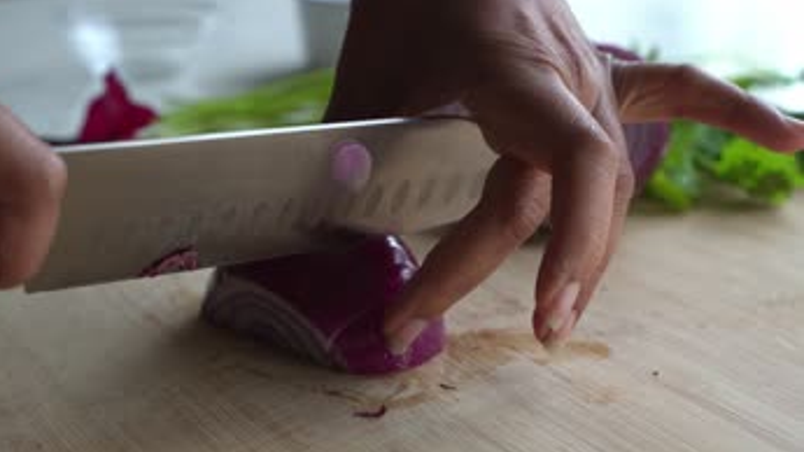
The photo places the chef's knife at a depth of 26.5 inches.
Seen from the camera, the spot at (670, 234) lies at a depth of 33.7 inches.
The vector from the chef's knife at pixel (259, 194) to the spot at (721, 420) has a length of 7.6 inches.
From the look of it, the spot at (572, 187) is 25.5 inches from the camera.
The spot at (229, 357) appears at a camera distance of 28.7 inches.
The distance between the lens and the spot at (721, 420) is 26.6 inches.
